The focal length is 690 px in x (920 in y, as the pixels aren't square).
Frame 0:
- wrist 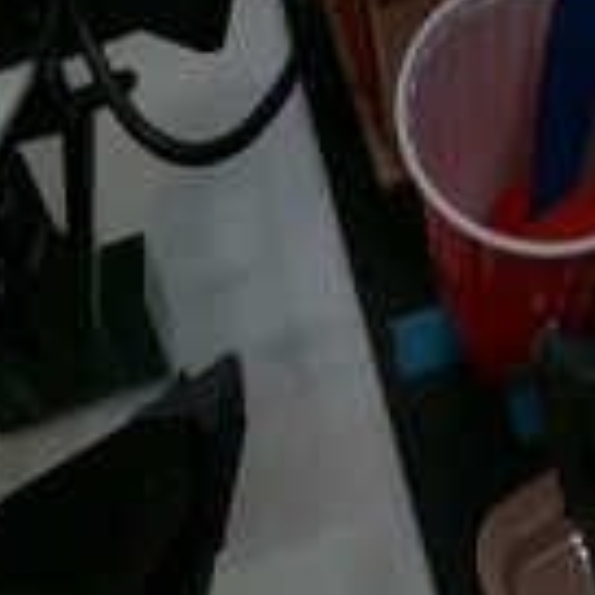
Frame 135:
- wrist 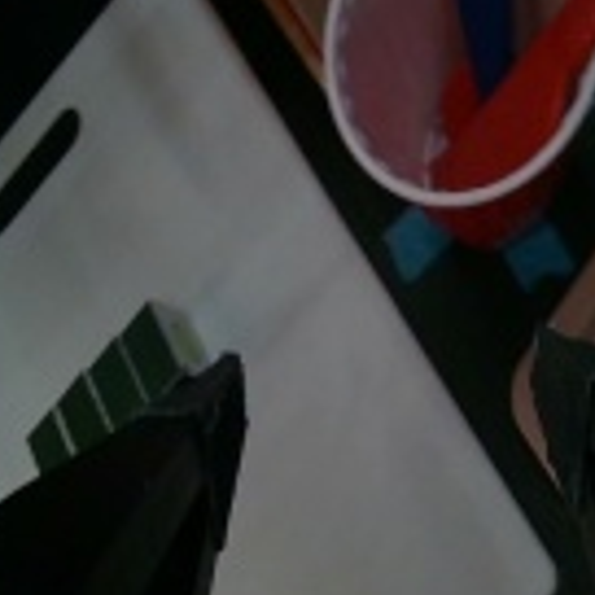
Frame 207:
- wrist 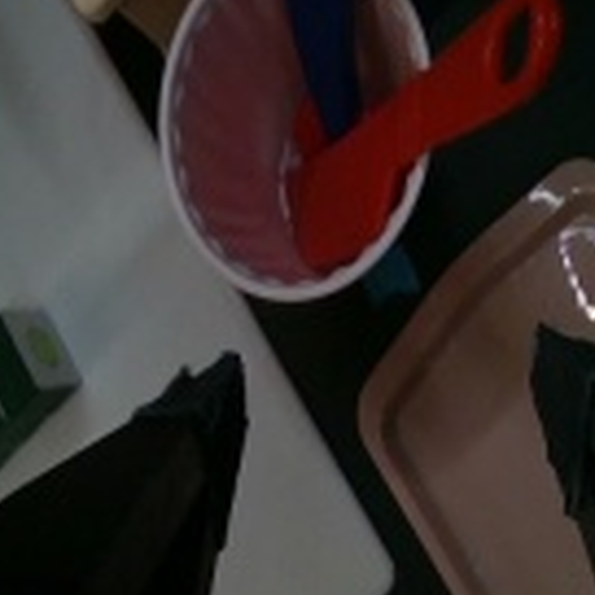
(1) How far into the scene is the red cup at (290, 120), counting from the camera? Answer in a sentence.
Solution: The estimated depth of the red cup at (290, 120) from the camera is 12.9 in.
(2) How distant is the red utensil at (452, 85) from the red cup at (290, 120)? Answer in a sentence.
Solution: A straight line from the red cup at (290, 120) to the red utensil at (452, 85) would be 5.3 in long.
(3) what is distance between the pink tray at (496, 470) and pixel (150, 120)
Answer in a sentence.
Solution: In the real scene, the pink tray at (496, 470) and pixel (150, 120) are separated by 9.0 in, point to point.
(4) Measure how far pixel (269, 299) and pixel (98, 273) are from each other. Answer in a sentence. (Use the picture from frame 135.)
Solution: The segment joining pixel (269, 299) and pixel (98, 273) has a length of 4.3 in.
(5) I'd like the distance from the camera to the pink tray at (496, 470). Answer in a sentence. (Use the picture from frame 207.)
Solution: Looking through the camera, the pink tray at (496, 470) is about 12.7 in away.
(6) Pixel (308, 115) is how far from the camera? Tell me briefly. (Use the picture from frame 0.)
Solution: Pixel (308, 115) is at a depth of 15.6 in.
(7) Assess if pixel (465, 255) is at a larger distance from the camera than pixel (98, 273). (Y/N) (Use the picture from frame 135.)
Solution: N.
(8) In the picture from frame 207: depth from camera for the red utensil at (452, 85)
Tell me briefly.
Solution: The depth of the red utensil at (452, 85) is 8.1 in.
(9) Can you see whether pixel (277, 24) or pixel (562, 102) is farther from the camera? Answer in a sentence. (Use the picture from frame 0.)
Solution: Of pixel (277, 24) and pixel (562, 102), the one sitting further away is pixel (277, 24).
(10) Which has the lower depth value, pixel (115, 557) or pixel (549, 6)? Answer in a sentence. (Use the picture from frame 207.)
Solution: Of pixel (115, 557) and pixel (549, 6), the shallower in depth is pixel (115, 557).
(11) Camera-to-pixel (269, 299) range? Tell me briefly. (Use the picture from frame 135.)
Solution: The range from the camera to pixel (269, 299) is 14.4 in.
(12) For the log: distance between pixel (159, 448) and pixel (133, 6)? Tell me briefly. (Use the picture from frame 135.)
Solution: The distance of pixel (159, 448) from pixel (133, 6) is about 14.7 in.
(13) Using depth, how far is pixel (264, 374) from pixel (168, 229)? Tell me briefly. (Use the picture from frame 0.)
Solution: Between pixel (264, 374) and pixel (168, 229), the distance is 3.6 in.
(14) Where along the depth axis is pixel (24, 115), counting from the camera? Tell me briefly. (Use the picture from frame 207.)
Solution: The distance from the camera to pixel (24, 115) is 15.5 in.
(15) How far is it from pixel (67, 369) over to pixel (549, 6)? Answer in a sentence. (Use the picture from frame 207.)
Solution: In the real scene, pixel (67, 369) and pixel (549, 6) are separated by 11.3 in, point to point.
